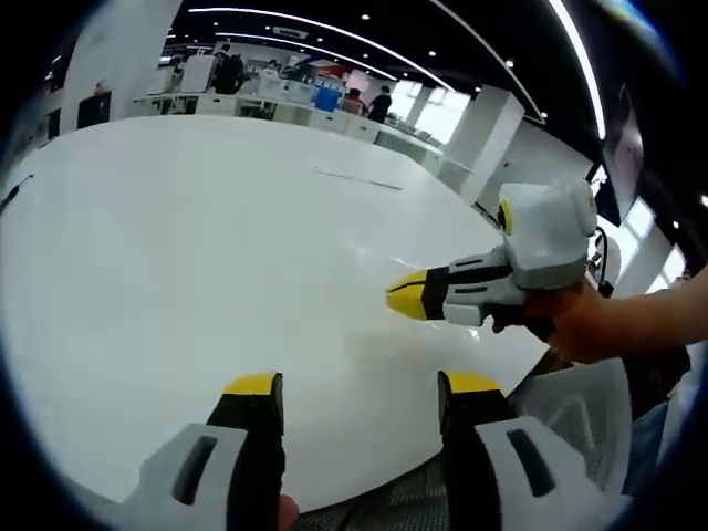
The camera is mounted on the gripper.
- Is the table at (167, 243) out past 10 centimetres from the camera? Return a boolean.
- True
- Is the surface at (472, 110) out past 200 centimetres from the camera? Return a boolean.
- True
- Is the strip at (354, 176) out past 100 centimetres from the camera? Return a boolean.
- False
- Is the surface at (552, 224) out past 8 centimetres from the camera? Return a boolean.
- True
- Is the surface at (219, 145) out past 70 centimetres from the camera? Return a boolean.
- False
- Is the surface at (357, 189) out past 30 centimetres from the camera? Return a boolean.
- True
